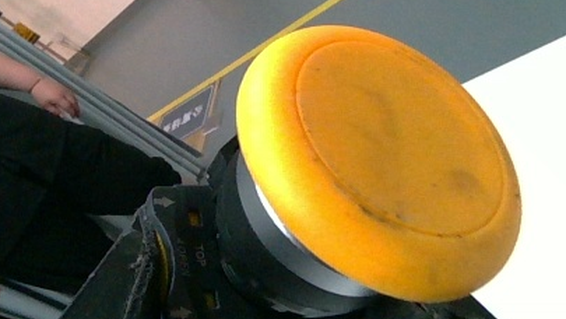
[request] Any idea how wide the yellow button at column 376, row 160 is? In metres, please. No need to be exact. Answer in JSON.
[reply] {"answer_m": 0.04}
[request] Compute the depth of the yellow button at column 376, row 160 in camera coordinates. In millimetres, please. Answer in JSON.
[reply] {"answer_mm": 67}
